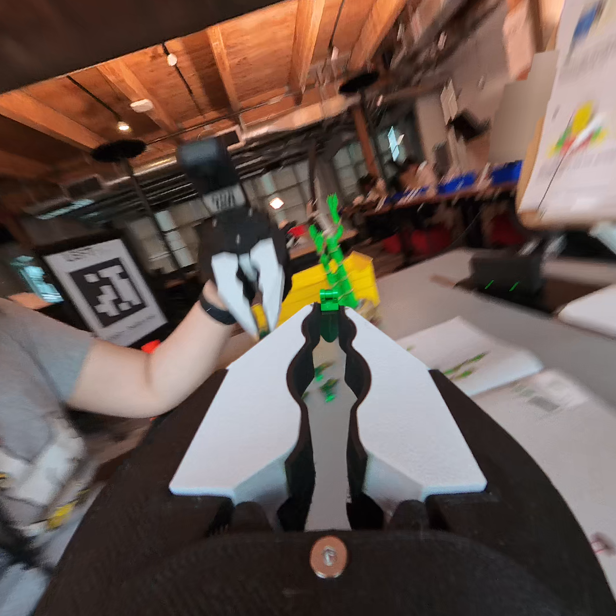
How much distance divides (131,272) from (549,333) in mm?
987

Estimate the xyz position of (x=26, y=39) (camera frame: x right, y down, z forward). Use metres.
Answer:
(-1.857, -1.765, 2.473)

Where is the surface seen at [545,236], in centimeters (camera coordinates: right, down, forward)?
(210.2, -61.5, 271.3)

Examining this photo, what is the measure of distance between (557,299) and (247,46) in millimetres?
6057

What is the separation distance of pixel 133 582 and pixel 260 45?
6.414 meters

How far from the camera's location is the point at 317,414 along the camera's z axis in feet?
1.299

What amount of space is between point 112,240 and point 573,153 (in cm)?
100.0

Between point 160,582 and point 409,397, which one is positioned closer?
point 160,582

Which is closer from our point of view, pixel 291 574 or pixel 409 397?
pixel 291 574

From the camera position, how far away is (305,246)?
196.5 cm

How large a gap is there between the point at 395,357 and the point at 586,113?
1.340 feet

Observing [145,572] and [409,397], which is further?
[409,397]

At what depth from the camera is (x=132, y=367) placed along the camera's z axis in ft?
1.658

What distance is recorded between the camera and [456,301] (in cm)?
56.1

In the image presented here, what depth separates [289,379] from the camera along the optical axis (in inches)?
3.59

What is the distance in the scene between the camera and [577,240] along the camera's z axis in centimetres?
200.8

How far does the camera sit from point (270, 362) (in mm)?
98

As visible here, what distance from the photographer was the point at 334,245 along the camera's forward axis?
0.551 meters

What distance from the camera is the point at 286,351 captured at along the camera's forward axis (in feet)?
0.337

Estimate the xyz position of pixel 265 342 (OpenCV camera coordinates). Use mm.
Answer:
(-14, 12, 109)

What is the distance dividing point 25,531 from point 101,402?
181 millimetres
